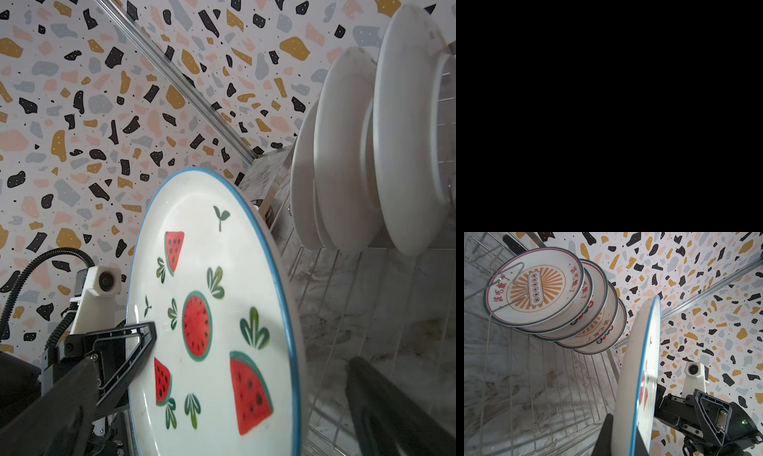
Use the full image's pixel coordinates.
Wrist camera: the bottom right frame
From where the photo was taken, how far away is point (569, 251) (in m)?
0.26

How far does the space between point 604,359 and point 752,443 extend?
0.50m

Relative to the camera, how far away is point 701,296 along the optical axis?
763 millimetres

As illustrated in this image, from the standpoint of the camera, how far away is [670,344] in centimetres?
77.8

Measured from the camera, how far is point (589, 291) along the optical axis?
25.2 centimetres

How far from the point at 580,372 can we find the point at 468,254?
331 mm

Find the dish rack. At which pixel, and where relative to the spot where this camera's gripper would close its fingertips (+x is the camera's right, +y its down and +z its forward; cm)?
[509, 379], offset (-18.0, 0.2, 12.7)

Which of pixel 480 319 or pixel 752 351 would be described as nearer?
pixel 480 319

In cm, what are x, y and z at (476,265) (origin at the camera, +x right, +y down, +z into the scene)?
(-27.0, -14.6, 27.0)

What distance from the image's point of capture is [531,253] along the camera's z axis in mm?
277

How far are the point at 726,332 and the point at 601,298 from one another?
76.7 cm

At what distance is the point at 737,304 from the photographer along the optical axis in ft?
2.27

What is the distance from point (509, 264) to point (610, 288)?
0.21 meters

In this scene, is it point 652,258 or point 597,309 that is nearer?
point 597,309

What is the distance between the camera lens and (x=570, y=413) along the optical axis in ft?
0.95

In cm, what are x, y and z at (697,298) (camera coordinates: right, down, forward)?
(52.3, -26.1, 76.8)

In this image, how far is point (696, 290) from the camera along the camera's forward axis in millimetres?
746

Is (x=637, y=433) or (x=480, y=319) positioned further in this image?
(x=480, y=319)
